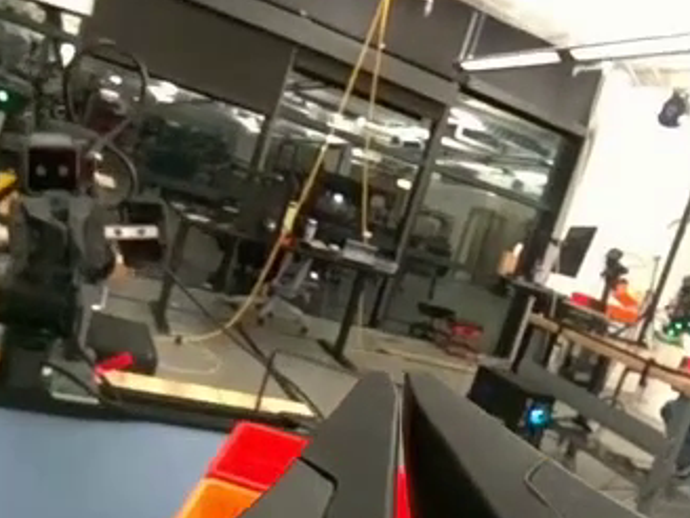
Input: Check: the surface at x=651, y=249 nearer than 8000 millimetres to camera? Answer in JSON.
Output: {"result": true}
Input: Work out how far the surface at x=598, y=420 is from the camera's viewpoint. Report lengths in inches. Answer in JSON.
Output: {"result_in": 124.2}
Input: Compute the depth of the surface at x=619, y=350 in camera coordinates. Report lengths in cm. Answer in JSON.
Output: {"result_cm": 306.3}
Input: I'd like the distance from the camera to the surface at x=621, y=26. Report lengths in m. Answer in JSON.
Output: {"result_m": 4.571}
